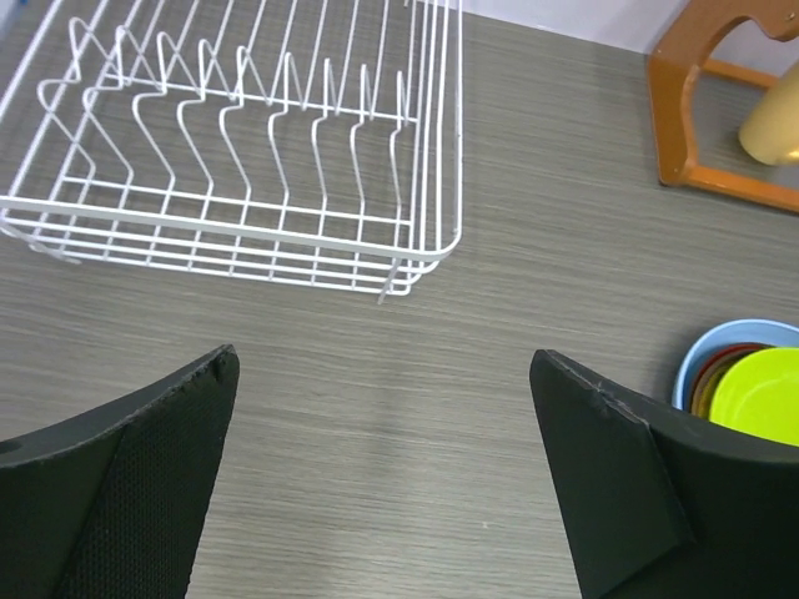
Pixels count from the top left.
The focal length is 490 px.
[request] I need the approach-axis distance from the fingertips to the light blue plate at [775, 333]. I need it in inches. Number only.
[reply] 6.1
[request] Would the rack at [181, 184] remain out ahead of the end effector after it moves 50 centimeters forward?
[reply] No
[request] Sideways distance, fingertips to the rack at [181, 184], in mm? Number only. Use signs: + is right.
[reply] -175
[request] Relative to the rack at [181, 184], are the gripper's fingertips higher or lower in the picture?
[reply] Lower
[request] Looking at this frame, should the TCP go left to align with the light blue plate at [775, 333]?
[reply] No
